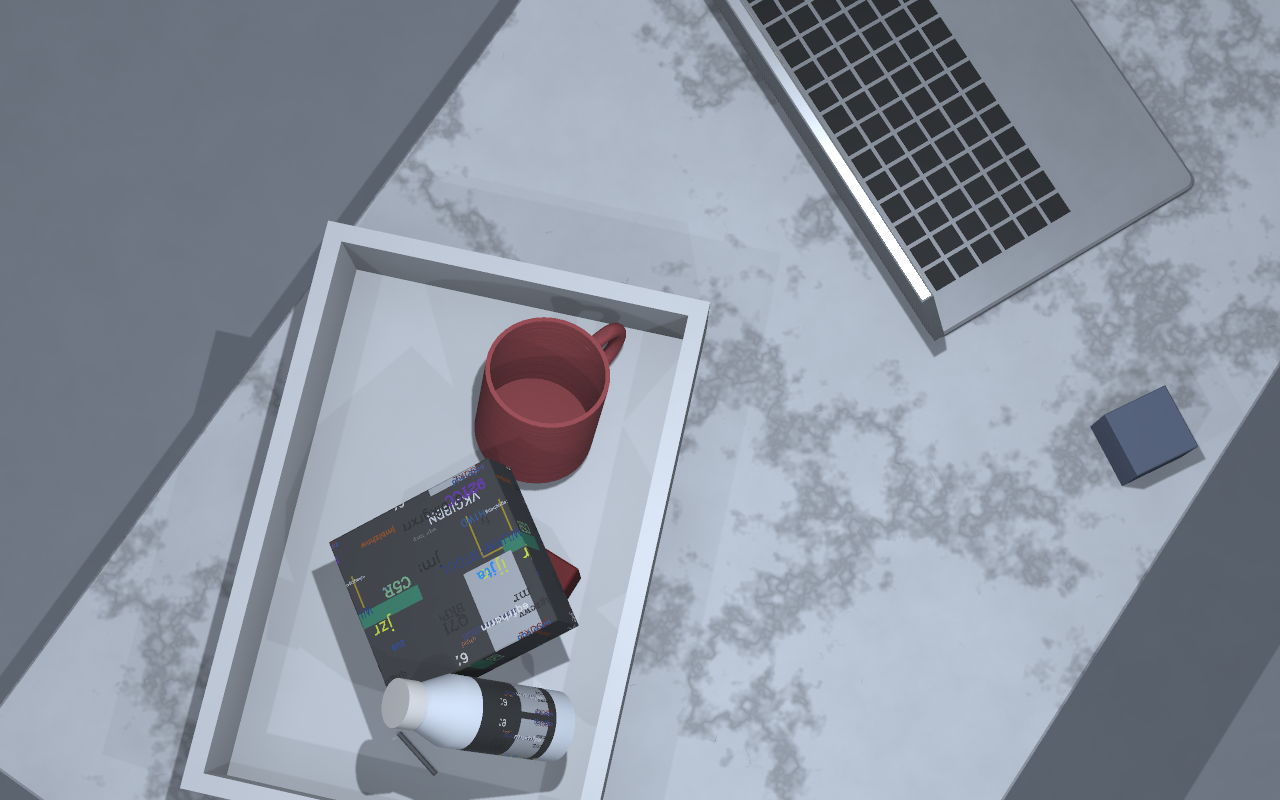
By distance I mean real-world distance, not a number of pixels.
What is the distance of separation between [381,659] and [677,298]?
0.304 meters

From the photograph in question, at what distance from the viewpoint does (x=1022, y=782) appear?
2.150 meters

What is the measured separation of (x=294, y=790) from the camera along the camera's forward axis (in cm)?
133.6

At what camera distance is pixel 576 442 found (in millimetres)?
1316

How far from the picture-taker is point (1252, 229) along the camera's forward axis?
4.643ft

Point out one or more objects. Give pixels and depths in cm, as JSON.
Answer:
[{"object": "bottle", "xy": [482, 716], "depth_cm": 122.2}, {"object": "block", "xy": [1143, 435], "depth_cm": 134.0}]

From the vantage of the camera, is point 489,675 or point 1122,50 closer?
point 489,675

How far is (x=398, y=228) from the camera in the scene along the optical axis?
141.8 centimetres

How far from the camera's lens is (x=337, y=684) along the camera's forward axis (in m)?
1.352

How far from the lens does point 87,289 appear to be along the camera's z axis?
7.419ft

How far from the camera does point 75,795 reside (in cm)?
134.2

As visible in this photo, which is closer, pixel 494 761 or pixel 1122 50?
pixel 494 761

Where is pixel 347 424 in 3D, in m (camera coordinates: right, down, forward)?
(-0.201, 0.017, 1.387)

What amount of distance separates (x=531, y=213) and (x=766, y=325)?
0.183m

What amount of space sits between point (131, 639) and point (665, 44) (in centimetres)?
55.8

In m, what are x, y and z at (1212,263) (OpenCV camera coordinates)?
(0.401, -0.096, 1.410)

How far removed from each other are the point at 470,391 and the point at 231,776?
0.303 m
